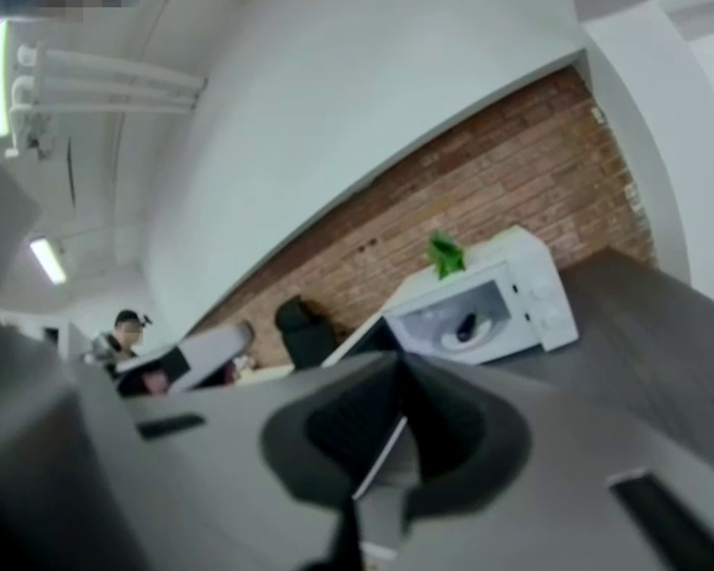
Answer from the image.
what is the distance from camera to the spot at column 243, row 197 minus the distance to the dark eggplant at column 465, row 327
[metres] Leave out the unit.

0.521

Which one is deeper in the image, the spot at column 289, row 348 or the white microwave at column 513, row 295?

spot at column 289, row 348

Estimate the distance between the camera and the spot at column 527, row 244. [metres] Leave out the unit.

0.343

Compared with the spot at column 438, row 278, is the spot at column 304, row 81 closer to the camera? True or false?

false

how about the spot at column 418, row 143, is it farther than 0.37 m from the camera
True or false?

true

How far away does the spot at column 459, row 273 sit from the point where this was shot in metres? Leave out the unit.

0.459

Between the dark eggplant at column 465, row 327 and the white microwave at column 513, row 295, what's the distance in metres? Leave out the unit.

0.194

